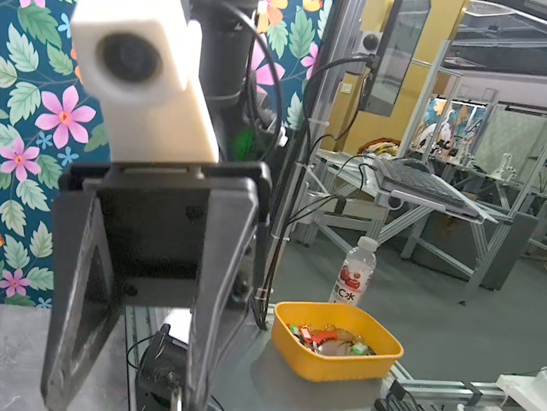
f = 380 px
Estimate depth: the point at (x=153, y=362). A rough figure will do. 467 mm
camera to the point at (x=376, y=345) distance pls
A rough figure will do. 857 mm
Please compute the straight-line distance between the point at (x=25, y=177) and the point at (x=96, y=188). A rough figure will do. 573 mm
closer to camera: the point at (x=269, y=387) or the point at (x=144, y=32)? the point at (x=144, y=32)
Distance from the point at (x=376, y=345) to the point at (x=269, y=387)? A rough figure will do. 285 mm
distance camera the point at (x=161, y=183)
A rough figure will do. 182 mm
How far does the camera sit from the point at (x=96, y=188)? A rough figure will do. 173 mm
